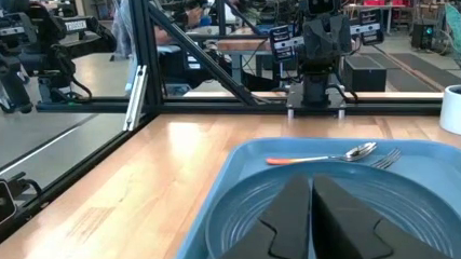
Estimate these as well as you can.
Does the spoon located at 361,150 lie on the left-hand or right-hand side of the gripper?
Right
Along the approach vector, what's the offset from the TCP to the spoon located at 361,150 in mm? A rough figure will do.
393mm
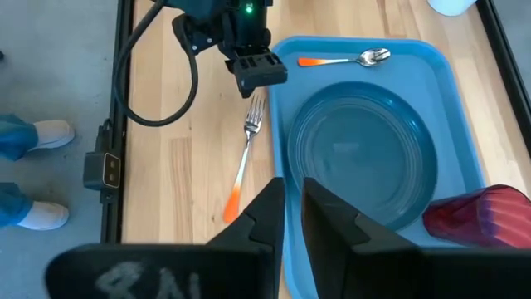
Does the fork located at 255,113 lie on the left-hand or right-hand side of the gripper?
Left
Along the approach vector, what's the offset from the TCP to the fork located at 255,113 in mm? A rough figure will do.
343mm
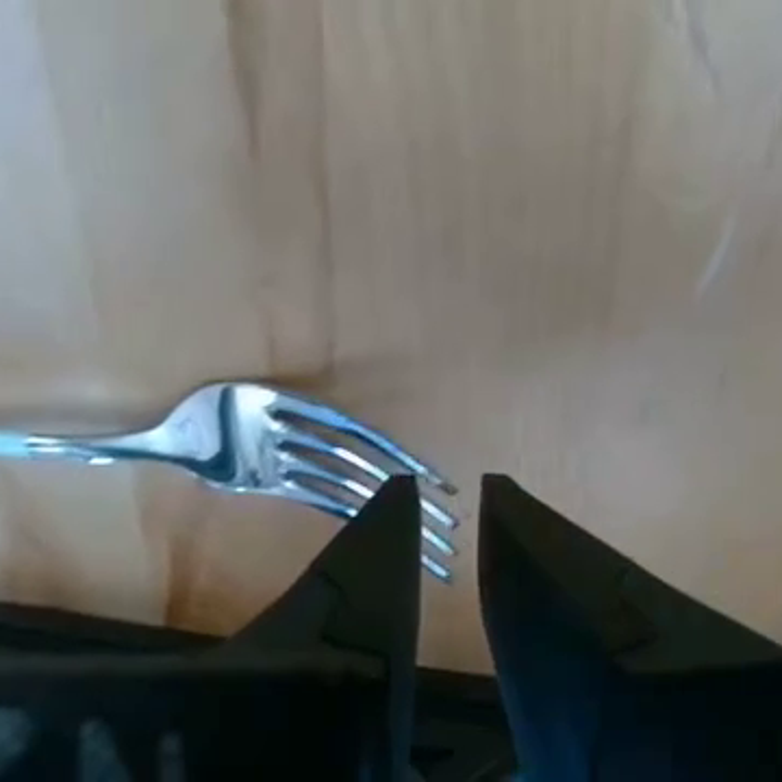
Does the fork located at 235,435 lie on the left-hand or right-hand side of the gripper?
Left
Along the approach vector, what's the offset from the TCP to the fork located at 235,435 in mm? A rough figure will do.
30mm
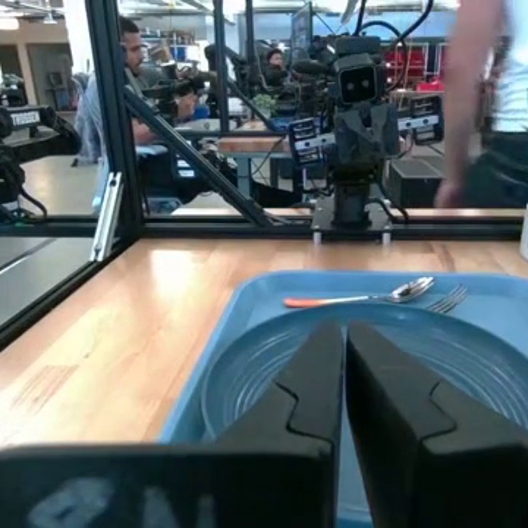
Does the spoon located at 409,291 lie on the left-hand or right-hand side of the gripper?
Right
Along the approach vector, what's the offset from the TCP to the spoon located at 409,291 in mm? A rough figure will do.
394mm
